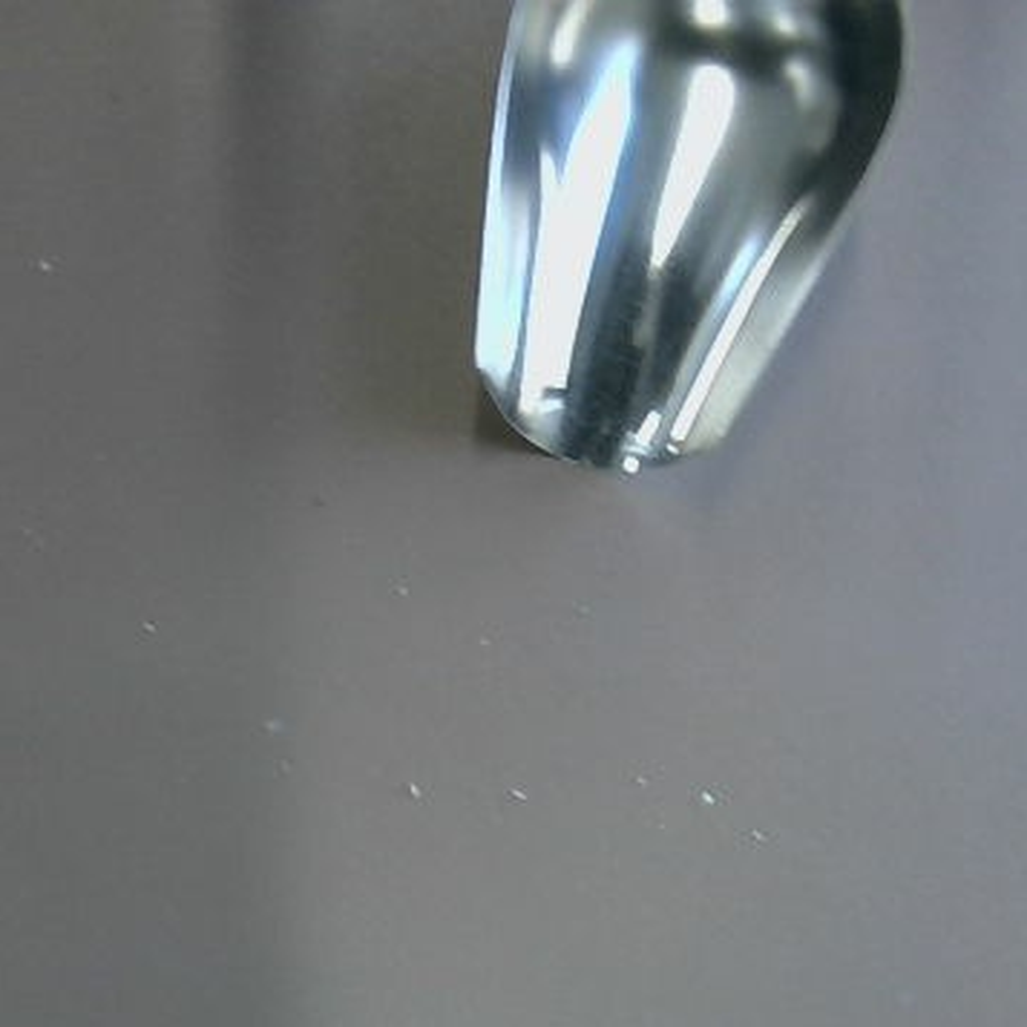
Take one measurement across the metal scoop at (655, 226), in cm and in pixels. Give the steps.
Real size ≈ 8.9 cm
Edges: (486, 212), (833, 242)
Size in the image = √((833 - 486)² + (242 - 212)²) = 348 px
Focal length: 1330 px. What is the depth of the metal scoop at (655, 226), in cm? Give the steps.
Distance = focal length × real size / size in the image = 1330 × 8.9 / 348 = 34.0 cm
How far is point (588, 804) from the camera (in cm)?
36.7
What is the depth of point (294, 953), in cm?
36.6
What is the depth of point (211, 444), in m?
0.360
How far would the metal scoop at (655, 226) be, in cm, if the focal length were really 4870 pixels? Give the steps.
Distance = focal length × real size / size in the image = 4870 × 8.9 / 348 = 124.5 cm
